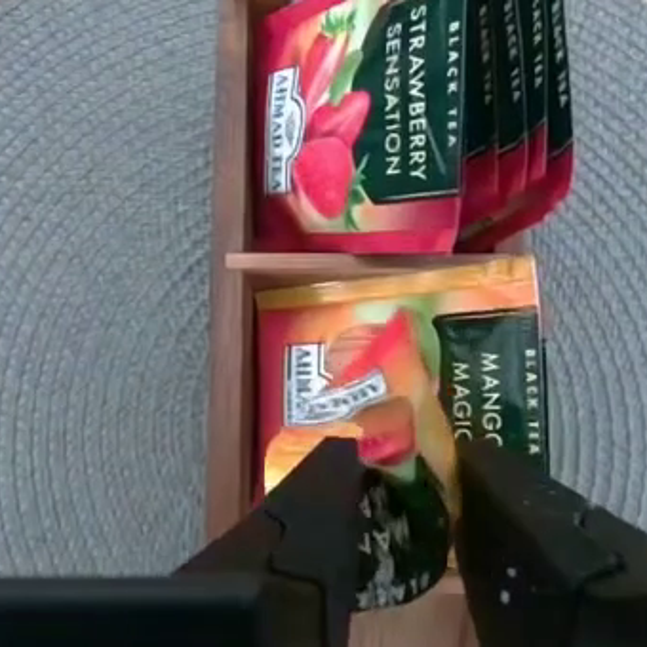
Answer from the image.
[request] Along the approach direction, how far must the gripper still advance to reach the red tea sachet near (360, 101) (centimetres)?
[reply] 6.0 cm
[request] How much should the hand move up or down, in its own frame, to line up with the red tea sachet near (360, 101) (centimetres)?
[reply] Up 5.9 cm
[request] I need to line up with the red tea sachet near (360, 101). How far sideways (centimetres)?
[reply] Left 0.7 cm
